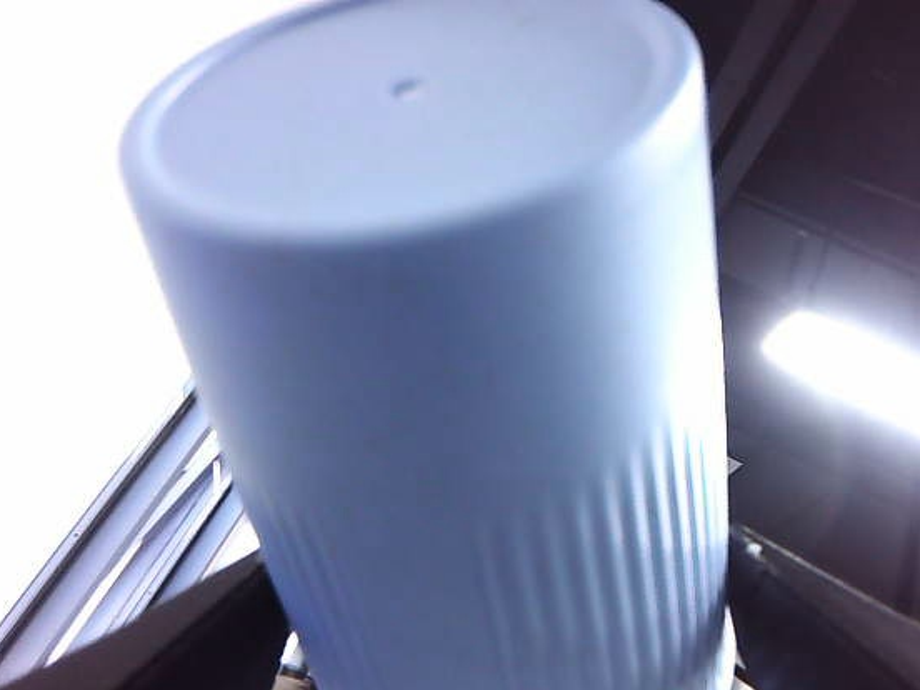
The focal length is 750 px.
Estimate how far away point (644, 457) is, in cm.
8.4
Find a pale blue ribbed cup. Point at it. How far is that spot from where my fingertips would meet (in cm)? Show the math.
Where the fingertips would meet: at (508, 553), depth: about 13.3 cm
Pale blue ribbed cup: at (464, 382), depth: about 7.3 cm
Forward = object depth - fingertip depth = 7.3 - 13.3 = -6.0 cm
Right of the fingertips: about -0.4 cm
Down from the fingertips: about -2.9 cm
Straight-line distance = sqrt(forward^2 + right^2 + down^2) = sqrt((-6.0)^2 + (-0.4)^2 + (-2.9)^2) = 6.7 cm
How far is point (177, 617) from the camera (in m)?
0.097
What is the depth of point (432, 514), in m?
0.081
